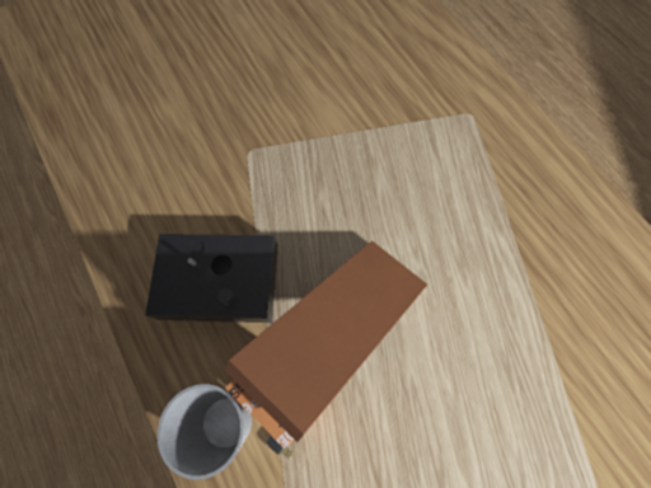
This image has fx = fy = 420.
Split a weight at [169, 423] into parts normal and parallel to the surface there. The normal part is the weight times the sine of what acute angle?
8 deg

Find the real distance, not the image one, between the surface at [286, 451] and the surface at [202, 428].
100 millimeters

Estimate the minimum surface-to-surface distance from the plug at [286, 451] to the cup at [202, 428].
22 millimeters

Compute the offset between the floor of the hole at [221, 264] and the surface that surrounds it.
23 millimeters

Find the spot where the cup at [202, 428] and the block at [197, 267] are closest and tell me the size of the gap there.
81 millimeters

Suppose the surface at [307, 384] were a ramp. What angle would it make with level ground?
34 deg

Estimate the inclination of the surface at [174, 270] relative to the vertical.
90 deg

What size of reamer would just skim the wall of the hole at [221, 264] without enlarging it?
26 millimeters

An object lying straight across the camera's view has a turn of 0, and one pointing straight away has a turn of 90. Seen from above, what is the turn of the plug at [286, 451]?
35 deg

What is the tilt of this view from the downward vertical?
19 deg

